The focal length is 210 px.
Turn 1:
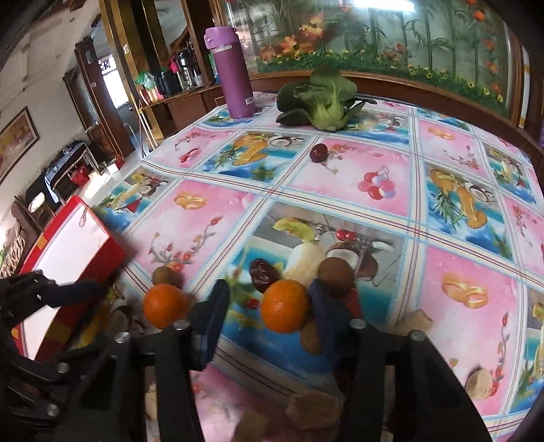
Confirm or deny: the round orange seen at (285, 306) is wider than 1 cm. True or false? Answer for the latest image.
True
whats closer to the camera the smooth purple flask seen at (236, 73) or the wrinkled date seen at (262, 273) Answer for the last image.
The wrinkled date
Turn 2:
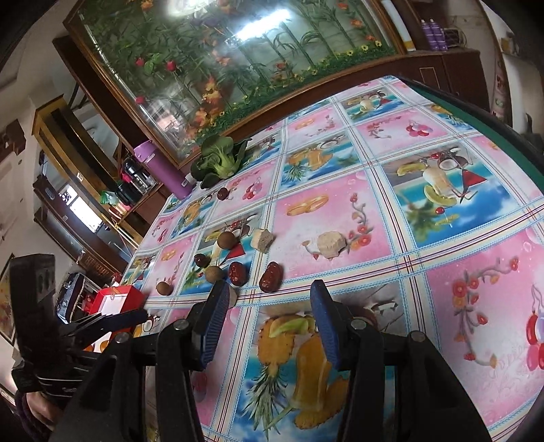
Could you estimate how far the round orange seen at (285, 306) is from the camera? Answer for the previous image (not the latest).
10.4 cm
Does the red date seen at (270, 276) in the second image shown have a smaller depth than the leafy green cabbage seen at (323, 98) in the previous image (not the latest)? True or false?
True
